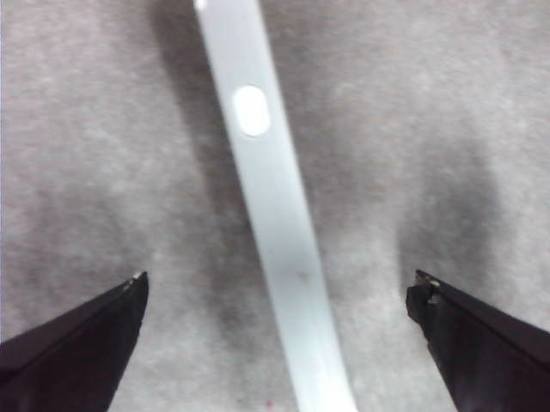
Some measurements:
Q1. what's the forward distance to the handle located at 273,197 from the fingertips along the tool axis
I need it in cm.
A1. 0.6 cm

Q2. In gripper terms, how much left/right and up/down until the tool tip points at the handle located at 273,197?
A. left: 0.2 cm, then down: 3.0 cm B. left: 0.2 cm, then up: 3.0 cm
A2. B

